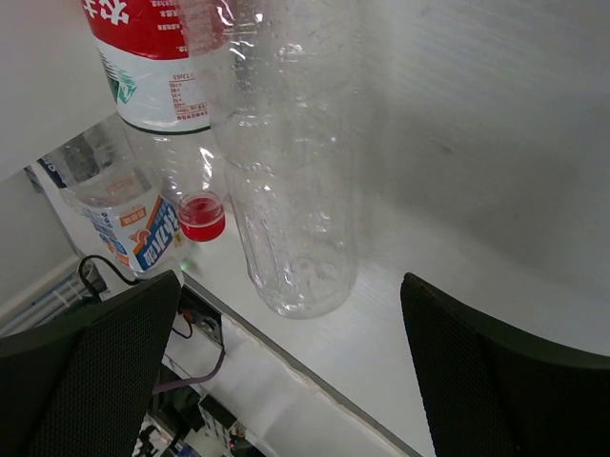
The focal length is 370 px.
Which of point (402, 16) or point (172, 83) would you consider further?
point (172, 83)

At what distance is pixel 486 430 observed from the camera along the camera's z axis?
0.078m

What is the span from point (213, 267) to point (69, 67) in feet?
0.798

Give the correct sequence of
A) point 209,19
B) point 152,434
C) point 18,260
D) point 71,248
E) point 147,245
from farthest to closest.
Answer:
point 152,434 → point 71,248 → point 18,260 → point 147,245 → point 209,19

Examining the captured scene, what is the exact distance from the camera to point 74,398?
0.083 m

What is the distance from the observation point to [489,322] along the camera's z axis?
3.64 inches

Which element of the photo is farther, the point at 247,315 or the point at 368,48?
the point at 247,315

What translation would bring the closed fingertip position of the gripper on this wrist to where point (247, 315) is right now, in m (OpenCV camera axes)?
(-0.058, 0.074, 0.267)

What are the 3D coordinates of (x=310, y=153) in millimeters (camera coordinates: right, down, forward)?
(3, -45, 207)

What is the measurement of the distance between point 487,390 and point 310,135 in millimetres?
153

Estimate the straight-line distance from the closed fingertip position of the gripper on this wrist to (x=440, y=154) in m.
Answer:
0.084

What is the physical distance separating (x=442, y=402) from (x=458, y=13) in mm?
125

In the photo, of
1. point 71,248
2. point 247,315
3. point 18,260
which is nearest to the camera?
point 247,315

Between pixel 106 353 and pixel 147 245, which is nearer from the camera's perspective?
pixel 106 353

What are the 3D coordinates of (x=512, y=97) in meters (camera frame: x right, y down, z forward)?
(0.074, -0.049, 0.132)

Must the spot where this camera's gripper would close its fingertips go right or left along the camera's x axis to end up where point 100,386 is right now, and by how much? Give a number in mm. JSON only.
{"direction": "left", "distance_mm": 45}

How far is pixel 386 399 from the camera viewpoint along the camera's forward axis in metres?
0.335

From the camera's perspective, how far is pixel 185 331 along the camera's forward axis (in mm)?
609

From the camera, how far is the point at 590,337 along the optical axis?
0.171 meters

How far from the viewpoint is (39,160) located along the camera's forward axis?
332 mm

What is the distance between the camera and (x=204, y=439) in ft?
3.409

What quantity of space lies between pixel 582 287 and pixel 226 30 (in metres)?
0.191

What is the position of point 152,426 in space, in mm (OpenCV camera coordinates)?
(-1204, 1508, 2903)

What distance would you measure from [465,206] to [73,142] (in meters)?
0.327

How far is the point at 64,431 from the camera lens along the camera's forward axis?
0.079m

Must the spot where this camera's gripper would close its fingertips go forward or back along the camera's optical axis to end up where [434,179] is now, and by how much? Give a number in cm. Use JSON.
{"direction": "forward", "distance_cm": 2.1}

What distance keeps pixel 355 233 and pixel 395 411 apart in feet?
0.675
